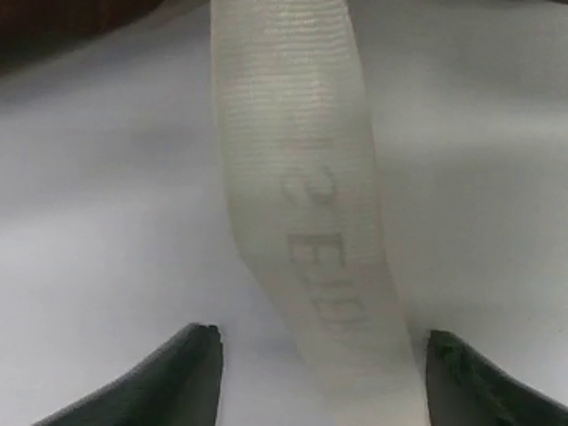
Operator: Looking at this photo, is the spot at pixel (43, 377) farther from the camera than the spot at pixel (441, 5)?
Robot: Yep.
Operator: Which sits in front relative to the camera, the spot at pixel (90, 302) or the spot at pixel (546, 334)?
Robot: spot at pixel (546, 334)
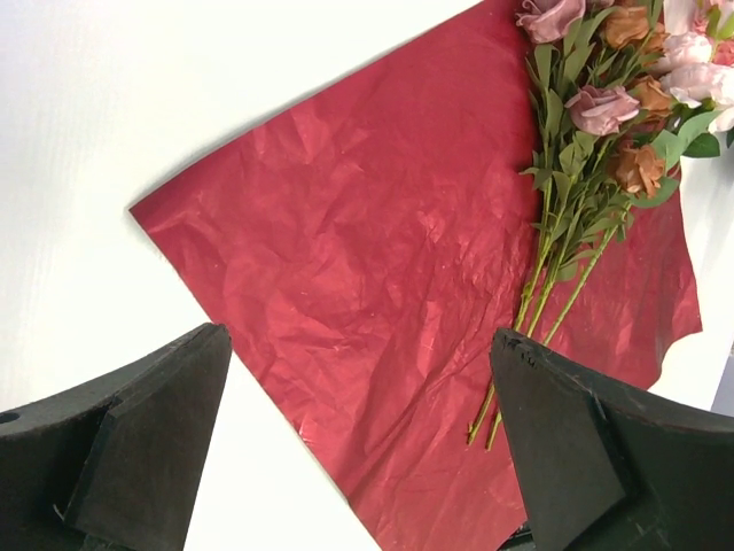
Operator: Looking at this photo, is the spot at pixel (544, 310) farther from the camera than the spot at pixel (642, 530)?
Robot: Yep.
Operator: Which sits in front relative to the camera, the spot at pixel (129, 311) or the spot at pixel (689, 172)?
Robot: spot at pixel (129, 311)
